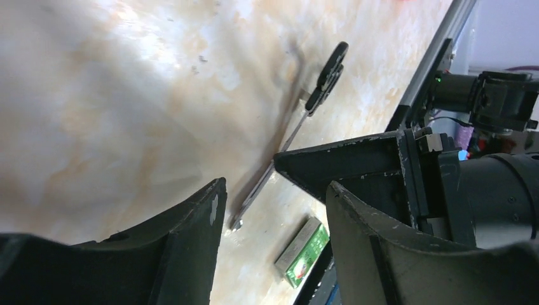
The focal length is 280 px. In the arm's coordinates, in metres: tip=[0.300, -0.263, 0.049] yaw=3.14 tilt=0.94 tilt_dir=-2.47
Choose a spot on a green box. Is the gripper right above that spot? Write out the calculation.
Green box: pixel (294, 263)
Where the gripper would land: (230, 169)
Offset right in the image ≈ 0.057 m
Offset up in the image ≈ -0.105 m
Image right, in the arm's axes = (cos(yaw), sin(yaw)) = (cos(3.14), sin(3.14)) = (-1.000, 0.002)
Image up, in the arm's axes = (-sin(yaw), cos(yaw)) = (-0.002, -1.000)
Move = offset right × image right + offset up × image up = 0.057 × (-1.000, 0.002) + (-0.105) × (-0.002, -1.000) = (-0.057, 0.105) m
Target = tip + move = (0.300, -0.263) + (-0.057, 0.105) = (0.243, -0.158) m
Distance to move = √((-0.057)² + 0.105²) = 0.119 m
Lined up (within 0.02 m)? 0.119 ≥ 0.02, so no
